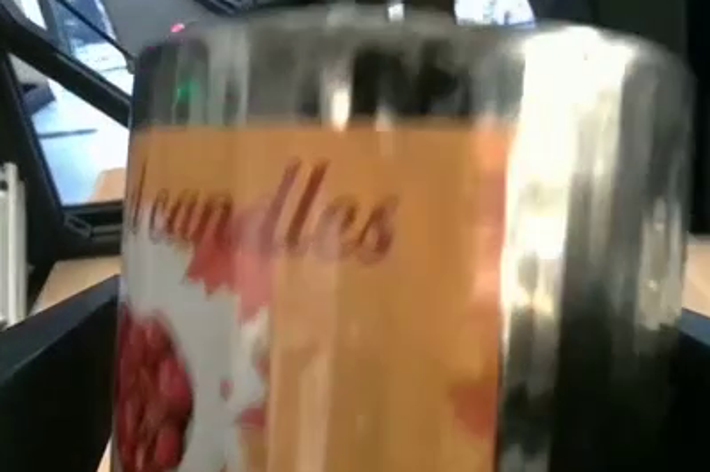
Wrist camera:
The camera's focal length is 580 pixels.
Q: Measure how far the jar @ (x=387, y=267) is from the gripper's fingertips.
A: about 5.6 centimetres
